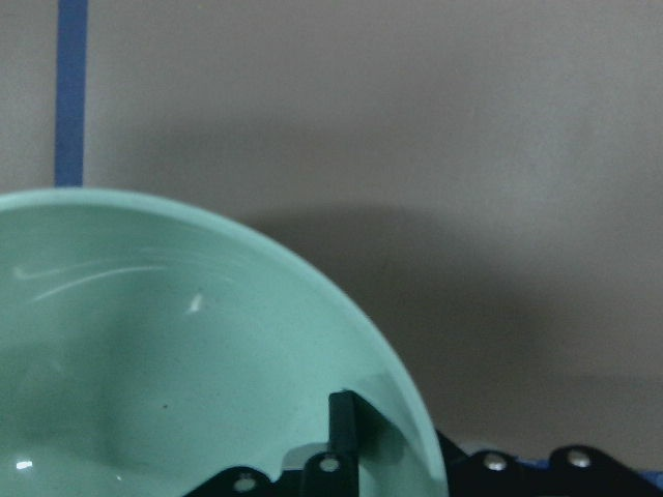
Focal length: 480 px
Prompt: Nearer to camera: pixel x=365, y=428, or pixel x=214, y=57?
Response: pixel x=365, y=428

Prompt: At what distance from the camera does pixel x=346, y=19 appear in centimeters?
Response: 16.8 centimeters

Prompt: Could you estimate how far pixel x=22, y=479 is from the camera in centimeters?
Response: 17.7 centimeters

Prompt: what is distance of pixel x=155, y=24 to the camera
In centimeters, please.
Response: 17.0 centimeters

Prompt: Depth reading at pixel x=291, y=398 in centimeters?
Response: 18.3 centimeters

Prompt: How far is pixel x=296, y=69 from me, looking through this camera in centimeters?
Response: 17.1 centimeters

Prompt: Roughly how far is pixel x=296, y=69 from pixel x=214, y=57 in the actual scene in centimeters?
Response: 3.0 centimeters

